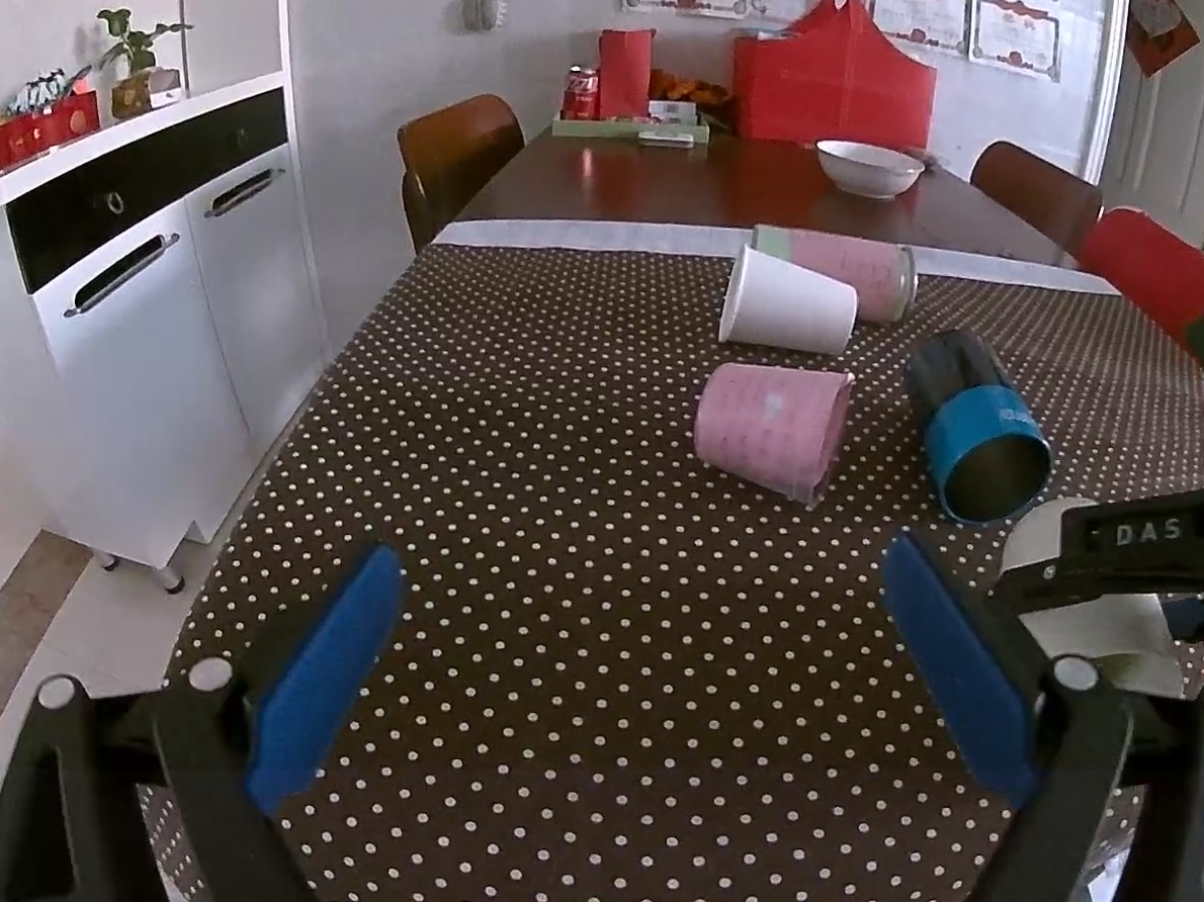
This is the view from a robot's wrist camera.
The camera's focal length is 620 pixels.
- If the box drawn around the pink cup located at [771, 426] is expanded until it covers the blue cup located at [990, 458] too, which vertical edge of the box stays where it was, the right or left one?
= left
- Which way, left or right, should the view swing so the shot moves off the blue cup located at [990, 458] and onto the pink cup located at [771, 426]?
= left
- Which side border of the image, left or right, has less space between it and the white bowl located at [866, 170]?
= right
